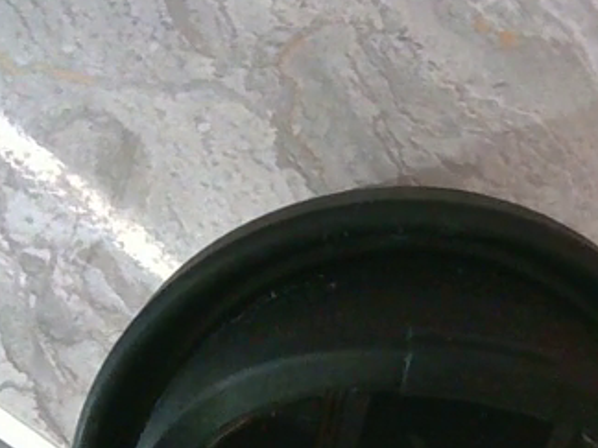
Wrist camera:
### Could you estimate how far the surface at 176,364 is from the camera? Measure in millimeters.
Approx. 93 mm

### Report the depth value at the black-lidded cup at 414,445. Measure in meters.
Approx. 0.076 m

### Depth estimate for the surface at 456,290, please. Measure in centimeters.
Approx. 8.0 cm

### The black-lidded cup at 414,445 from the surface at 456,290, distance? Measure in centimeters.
Approx. 1.8 cm

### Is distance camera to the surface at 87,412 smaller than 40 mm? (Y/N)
N

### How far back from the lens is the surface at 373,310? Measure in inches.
Approx. 3.0 in

